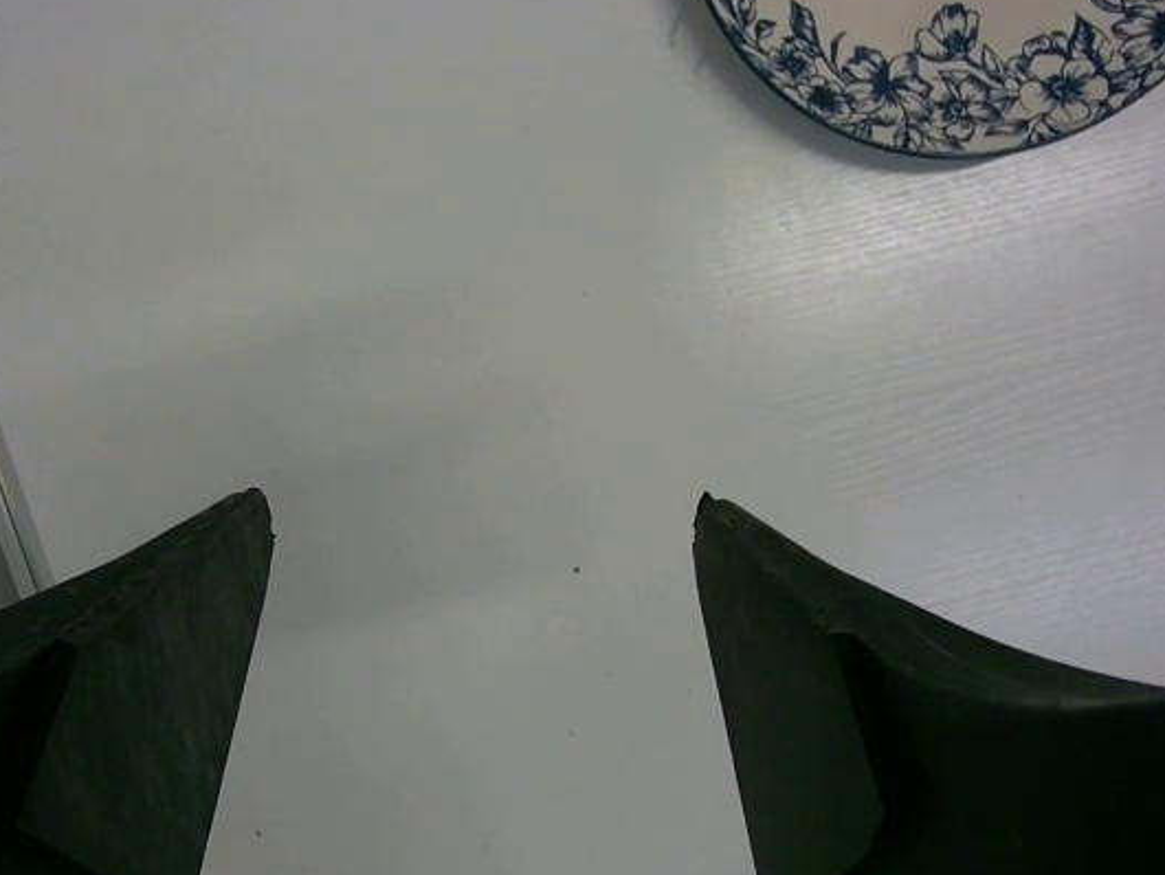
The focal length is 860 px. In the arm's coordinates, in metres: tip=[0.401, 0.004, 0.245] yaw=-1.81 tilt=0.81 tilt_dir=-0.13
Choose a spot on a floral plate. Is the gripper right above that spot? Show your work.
Floral plate: at (935, 16)
Going straight down, the gripper lands at: (565, 415)
Error right in the image ~ 0.148 m
Error up in the image ~ 0.160 m
Image right, in the arm's axes = (cos(yaw), sin(yaw)) = (cos(-1.81), sin(-1.81)) = (-0.237, -0.972)
Image up, in the arm's axes = (-sin(yaw), cos(yaw)) = (0.972, -0.237)
Move = error right * image right + error up * image up = 0.148 * (-0.237, -0.972) + 0.160 * (0.972, -0.237) = (0.120, -0.182) m
New position = tip + move = (0.401, 0.004) + (0.120, -0.182) = (0.521, -0.178) m
Distance to move = sqrt(0.120**2 + (-0.182)**2) = 0.218 m
Lined up (within 0.02 m)? 0.218 >= 0.02, so no
